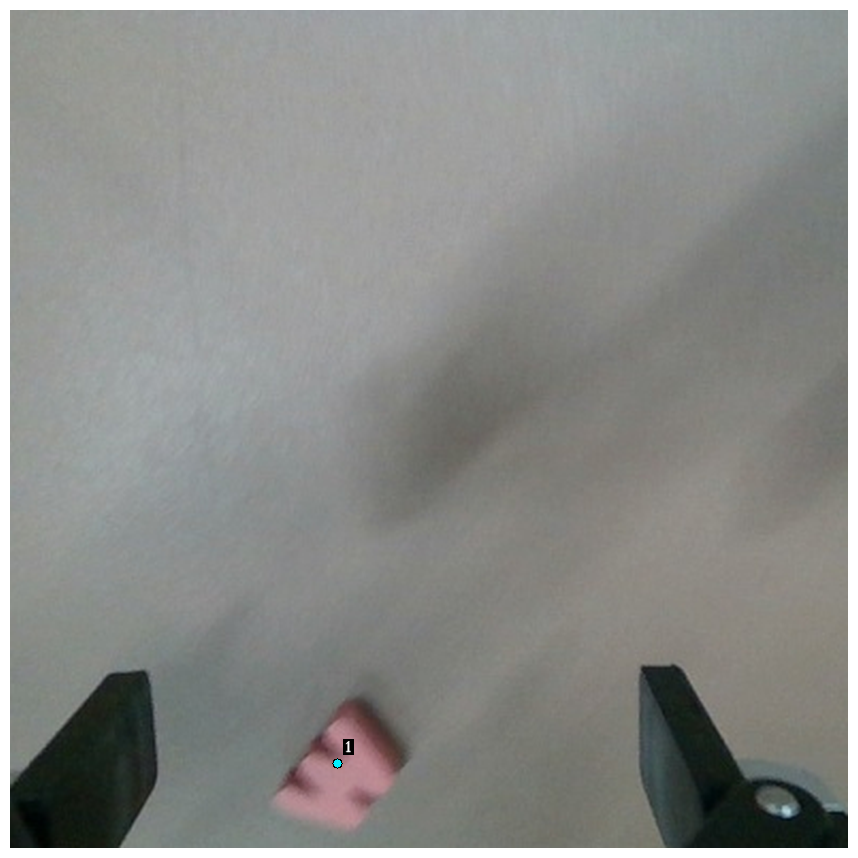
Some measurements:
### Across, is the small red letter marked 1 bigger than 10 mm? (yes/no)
yes

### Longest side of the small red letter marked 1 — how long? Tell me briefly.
Around 36 mm, longest side.

